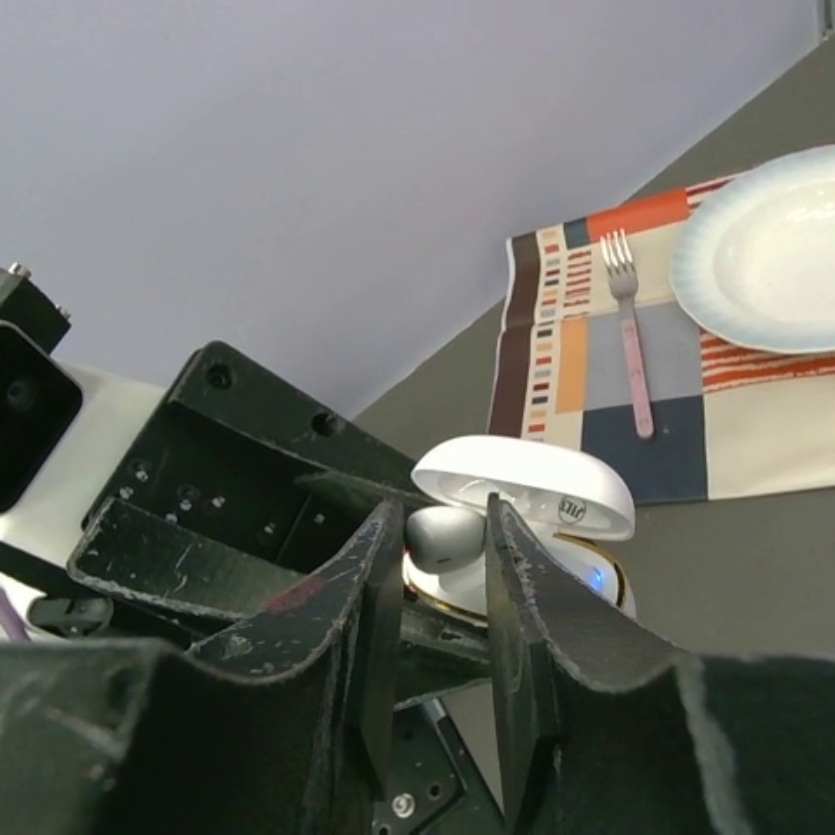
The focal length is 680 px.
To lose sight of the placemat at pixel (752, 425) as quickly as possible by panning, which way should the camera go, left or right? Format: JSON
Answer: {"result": "left"}
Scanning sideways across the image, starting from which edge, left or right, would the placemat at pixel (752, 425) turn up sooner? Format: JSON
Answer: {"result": "right"}
